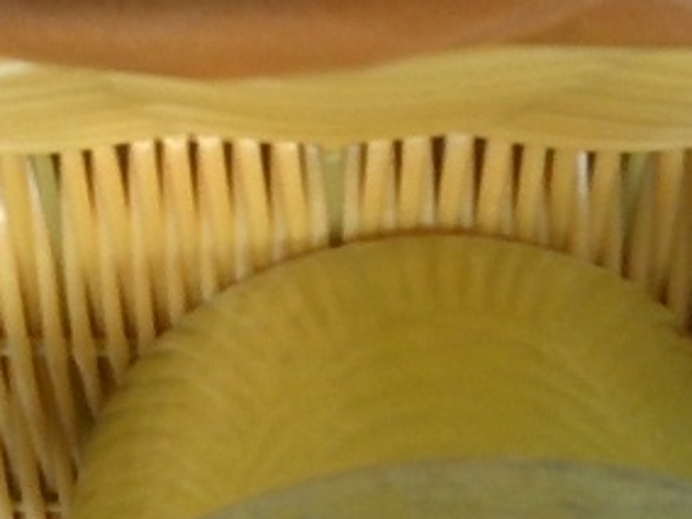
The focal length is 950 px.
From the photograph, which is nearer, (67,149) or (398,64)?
(398,64)

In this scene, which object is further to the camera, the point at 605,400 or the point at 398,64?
the point at 605,400

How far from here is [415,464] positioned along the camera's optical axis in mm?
98

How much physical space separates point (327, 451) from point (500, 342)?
0.093 feet

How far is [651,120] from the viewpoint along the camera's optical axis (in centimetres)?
11.1

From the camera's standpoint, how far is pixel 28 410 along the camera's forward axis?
0.148 metres

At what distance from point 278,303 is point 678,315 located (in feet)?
0.201

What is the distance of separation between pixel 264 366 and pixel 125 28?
2.40 inches

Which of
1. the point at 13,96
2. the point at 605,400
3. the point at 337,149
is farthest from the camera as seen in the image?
the point at 337,149

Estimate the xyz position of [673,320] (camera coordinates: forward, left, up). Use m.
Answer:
(0.143, -0.049, -0.009)

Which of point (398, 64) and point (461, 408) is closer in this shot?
point (398, 64)

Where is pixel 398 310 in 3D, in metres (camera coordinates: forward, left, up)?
(0.124, -0.007, -0.007)

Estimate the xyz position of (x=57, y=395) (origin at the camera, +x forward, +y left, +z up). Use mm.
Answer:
(148, 46, -22)

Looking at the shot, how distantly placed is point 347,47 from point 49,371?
0.097m

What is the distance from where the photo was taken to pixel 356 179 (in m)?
0.136

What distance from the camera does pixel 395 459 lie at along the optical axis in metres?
0.099

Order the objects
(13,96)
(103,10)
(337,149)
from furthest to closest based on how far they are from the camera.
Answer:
1. (337,149)
2. (13,96)
3. (103,10)

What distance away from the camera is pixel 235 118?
0.361 feet

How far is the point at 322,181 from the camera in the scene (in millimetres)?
135

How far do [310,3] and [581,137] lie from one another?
0.070 meters

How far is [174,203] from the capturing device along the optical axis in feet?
0.444

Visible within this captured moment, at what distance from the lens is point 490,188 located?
0.448ft

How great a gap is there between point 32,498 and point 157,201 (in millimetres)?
60
